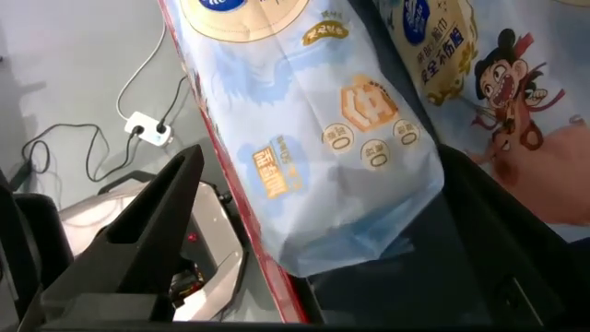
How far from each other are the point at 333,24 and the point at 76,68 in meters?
1.54

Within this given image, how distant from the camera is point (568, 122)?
4.28 inches

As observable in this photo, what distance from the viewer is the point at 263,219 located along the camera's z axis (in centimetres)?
10.3

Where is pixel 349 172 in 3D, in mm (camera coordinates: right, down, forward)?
(19, 3, 101)

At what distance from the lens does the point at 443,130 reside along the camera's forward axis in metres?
0.18

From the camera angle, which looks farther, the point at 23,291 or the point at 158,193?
the point at 23,291

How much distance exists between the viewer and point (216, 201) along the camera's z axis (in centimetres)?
92.9

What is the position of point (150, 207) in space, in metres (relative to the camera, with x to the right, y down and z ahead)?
(-0.042, 0.013, 0.089)

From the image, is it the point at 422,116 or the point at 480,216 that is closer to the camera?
the point at 480,216

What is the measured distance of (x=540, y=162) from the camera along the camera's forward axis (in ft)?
0.40

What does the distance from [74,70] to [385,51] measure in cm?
148.8

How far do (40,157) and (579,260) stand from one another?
5.245ft

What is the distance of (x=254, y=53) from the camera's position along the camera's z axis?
0.387ft

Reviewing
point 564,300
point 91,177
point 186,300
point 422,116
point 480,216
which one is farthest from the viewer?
point 91,177

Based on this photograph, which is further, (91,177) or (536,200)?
(91,177)

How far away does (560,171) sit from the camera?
0.12 meters

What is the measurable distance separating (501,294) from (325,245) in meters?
0.05

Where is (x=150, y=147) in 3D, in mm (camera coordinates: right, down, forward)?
(-552, -67, 1167)

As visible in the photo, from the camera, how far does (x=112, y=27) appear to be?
1.30 metres

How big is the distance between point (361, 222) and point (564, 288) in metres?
0.05

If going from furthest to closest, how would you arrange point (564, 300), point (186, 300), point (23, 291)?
1. point (186, 300)
2. point (23, 291)
3. point (564, 300)

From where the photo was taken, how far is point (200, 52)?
12.5 cm

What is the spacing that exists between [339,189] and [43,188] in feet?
4.89
